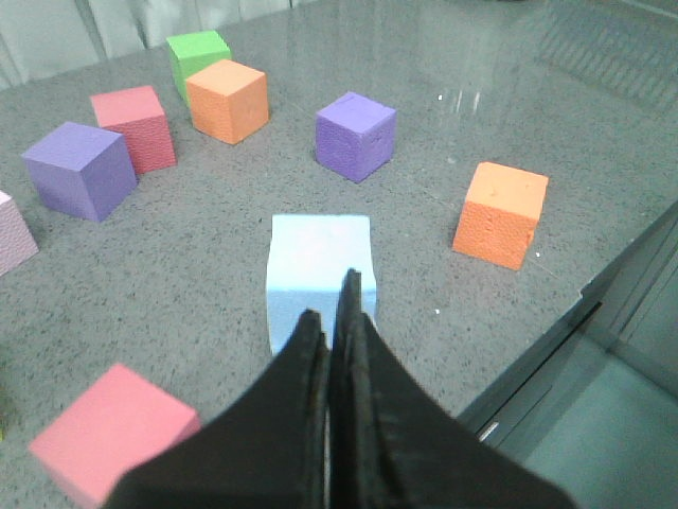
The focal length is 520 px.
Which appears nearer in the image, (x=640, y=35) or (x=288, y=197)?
(x=288, y=197)

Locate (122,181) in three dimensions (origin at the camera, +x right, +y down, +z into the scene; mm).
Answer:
(-204, -46, 490)

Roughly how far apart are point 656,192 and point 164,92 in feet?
1.871

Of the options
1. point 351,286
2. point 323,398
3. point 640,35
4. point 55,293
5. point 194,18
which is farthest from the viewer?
point 640,35

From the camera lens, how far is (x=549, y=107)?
0.655 m

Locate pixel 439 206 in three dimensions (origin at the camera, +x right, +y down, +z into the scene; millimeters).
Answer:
(97, -24, 509)

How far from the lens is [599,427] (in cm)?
119.4

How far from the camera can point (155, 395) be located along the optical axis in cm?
29.1

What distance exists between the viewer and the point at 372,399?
82 millimetres

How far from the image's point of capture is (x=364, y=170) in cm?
52.7

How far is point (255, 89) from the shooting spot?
1.849ft

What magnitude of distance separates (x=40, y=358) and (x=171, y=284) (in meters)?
0.103

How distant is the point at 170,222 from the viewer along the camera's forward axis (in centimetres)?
48.1

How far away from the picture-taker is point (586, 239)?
0.482m

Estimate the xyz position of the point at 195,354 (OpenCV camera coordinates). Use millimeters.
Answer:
(-105, 90, 379)

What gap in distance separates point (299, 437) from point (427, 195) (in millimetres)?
467

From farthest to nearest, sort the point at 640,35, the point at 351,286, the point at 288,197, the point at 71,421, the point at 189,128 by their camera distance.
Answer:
the point at 640,35 → the point at 189,128 → the point at 288,197 → the point at 71,421 → the point at 351,286

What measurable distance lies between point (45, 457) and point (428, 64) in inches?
25.55

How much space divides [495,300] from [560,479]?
0.894 meters

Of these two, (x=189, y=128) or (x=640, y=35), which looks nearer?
(x=189, y=128)

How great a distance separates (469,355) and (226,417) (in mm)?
338

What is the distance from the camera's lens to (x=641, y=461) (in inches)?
44.92

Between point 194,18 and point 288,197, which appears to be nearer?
point 288,197
